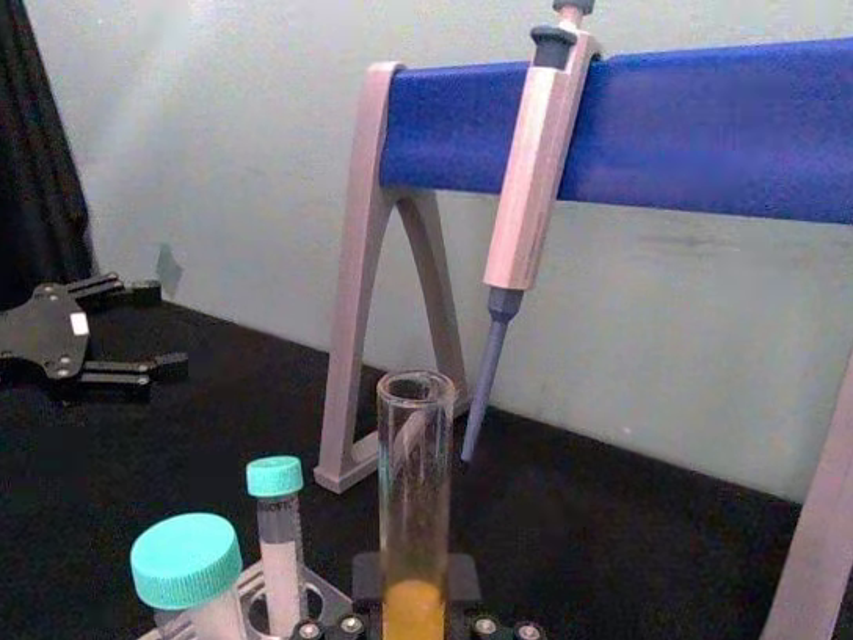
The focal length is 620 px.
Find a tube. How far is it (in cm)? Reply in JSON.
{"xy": [428, 477], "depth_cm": 13.2}
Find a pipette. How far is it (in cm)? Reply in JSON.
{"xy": [565, 47], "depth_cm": 27.0}
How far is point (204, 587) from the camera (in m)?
0.19
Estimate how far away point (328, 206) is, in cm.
60.0
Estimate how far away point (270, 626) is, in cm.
24.4
